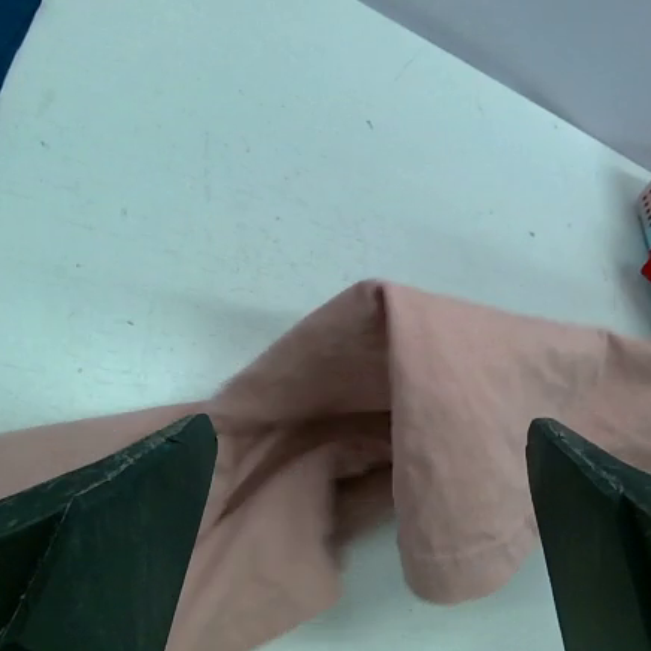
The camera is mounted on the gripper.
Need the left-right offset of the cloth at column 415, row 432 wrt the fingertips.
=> right: 17 millimetres
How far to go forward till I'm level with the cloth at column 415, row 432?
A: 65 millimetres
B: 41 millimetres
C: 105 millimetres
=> A
